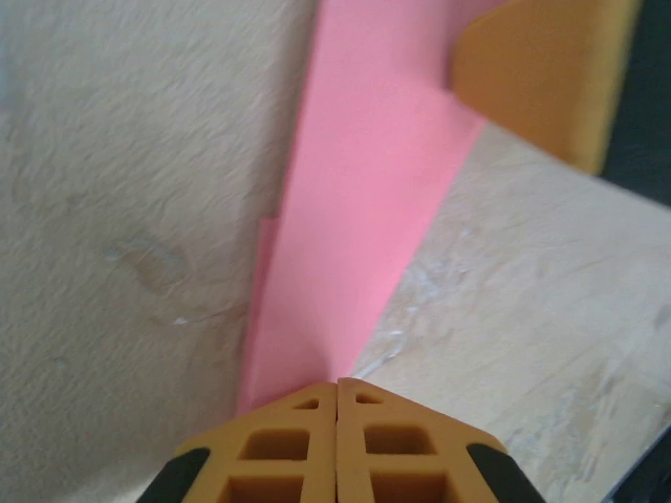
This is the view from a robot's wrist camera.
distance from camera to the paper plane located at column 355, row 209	0.093 meters.
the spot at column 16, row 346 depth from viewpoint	0.066 meters.
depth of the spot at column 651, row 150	0.065 meters.
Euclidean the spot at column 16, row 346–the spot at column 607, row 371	0.245 meters.
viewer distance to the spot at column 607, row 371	0.208 meters.
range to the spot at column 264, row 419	0.073 meters.
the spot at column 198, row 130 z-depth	0.072 meters.
